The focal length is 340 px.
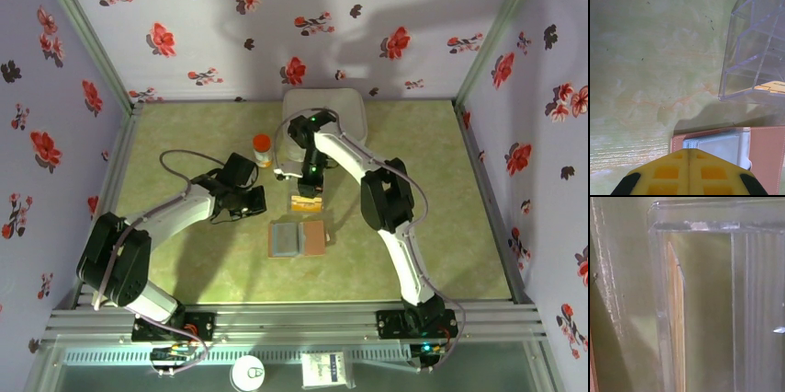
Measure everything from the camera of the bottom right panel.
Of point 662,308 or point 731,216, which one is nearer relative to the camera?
point 731,216

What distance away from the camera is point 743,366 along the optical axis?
0.140m

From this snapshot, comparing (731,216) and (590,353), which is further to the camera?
(590,353)

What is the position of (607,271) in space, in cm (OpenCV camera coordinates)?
(-3.4, -1.0, 14.4)

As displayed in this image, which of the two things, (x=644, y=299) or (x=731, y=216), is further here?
(x=644, y=299)

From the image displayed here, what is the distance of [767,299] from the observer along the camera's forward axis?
0.421 feet

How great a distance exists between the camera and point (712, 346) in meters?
0.141

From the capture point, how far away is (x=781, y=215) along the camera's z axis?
11.8cm

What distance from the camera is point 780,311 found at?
128mm

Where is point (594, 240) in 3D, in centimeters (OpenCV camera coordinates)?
(-3.9, -2.2, 14.1)

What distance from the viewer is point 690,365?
14.7 centimetres

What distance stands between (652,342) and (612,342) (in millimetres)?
19

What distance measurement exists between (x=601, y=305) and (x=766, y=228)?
7.7cm

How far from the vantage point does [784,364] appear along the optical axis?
13.5 cm

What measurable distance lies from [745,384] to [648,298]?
2.10 inches

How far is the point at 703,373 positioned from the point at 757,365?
0.077 ft

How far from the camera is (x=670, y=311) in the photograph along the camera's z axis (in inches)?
5.59

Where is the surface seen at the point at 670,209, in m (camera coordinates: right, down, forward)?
(-0.006, -0.032, 0.127)

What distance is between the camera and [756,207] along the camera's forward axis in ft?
0.392

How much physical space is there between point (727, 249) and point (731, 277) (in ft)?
0.036

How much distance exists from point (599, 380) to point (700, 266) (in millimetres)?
77
